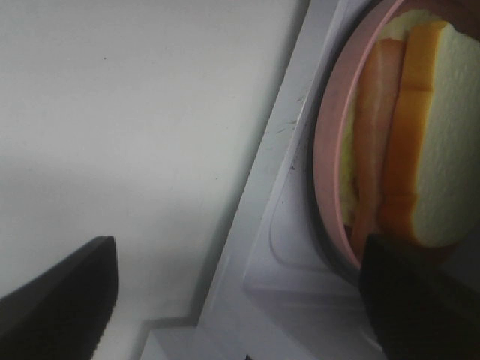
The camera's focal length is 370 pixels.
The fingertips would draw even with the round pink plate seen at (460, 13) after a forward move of 7.8 in.
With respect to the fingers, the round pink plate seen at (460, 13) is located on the right.
